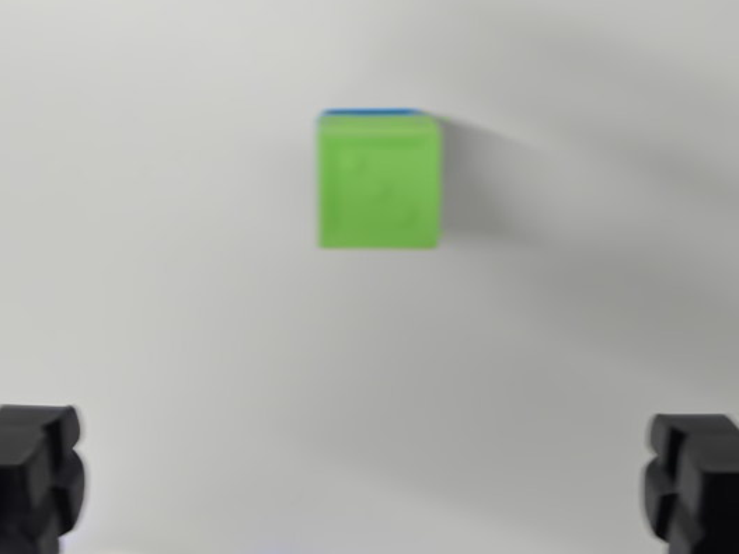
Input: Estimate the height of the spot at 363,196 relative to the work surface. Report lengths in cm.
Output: Approx. 10.4 cm.
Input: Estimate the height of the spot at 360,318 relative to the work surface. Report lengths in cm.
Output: Approx. 0.0 cm.
